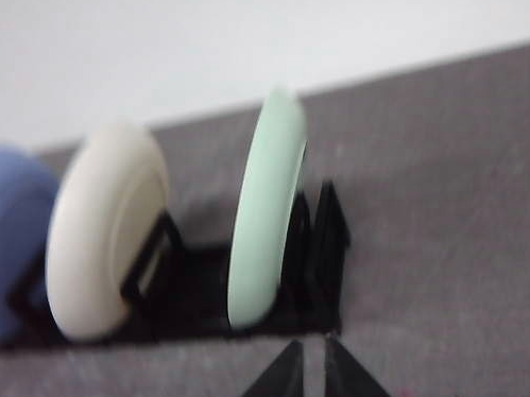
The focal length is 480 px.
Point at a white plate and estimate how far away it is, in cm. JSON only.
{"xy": [114, 193], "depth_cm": 37.2}
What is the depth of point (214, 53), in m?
0.748
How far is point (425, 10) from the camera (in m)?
0.667
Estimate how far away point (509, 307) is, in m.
0.380
